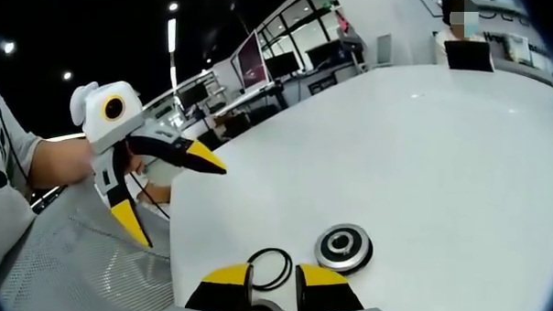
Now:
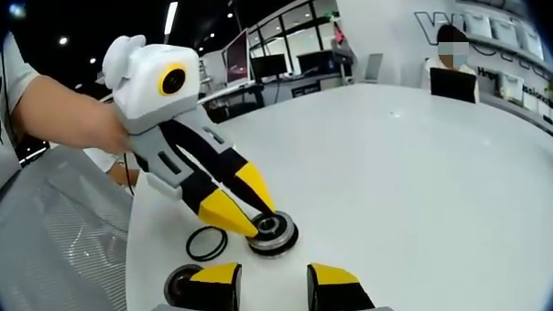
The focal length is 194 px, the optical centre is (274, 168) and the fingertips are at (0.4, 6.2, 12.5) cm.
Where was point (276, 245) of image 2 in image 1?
[354, 264]
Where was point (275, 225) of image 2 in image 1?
[349, 242]
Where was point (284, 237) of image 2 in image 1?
[360, 255]
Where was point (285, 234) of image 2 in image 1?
[361, 251]
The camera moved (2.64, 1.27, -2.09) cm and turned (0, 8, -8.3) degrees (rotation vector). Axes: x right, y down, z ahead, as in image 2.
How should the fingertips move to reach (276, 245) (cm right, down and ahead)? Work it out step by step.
Same point in image 1: (354, 264)
Lens distortion: too large to triangulate
Depth by eye ≈ 14.0 cm
Right of the camera ≈ 0.2 cm
Down from the camera ≈ 5.9 cm
Offset = (right, down, depth) - fingertips = (0.2, 5.9, 14.0) - (0.4, 6.2, 12.5) = (-0.2, -0.3, 1.5) cm
Would the fingertips close on that exact spot? maybe
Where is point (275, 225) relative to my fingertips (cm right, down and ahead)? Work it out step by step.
Same point in image 1: (349, 242)
Lens distortion: too large to triangulate
Depth by eye ≈ 15.5 cm
Right of the camera = (x - centre x) × depth / focal length = (275 - 274) × 15.5 / 194 = 0.1 cm
Down from the camera = (y - centre y) × depth / focal length = (225 - 168) × 15.5 / 194 = 4.6 cm
Offset = (right, down, depth) - fingertips = (0.1, 4.6, 15.5) - (0.4, 6.2, 12.5) = (-0.3, -1.6, 3.0) cm
Would the fingertips close on that exact spot? no
